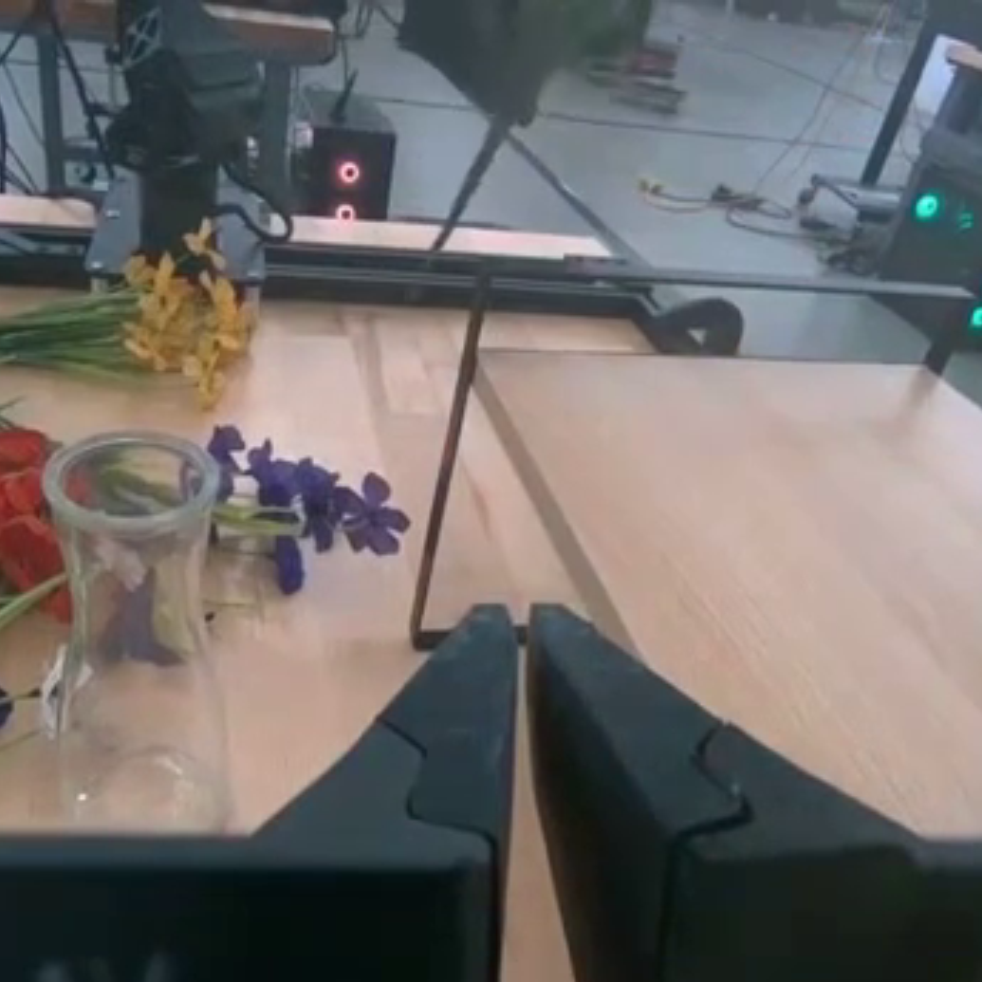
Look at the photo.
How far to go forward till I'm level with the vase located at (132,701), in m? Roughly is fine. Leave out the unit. 0.14
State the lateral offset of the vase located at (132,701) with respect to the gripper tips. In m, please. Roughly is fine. left: 0.10
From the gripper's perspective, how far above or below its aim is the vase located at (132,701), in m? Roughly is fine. down: 0.10
